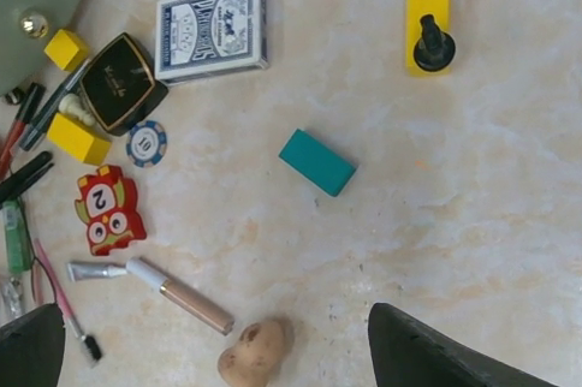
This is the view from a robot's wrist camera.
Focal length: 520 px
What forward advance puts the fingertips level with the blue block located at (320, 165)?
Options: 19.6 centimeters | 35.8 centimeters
19.6 centimeters

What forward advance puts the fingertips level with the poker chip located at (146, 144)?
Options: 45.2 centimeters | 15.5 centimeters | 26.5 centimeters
26.5 centimeters

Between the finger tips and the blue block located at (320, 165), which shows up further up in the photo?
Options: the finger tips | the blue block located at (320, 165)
the blue block located at (320, 165)

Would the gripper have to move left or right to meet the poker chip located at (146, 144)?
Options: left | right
left

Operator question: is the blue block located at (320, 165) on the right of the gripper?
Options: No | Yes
Yes

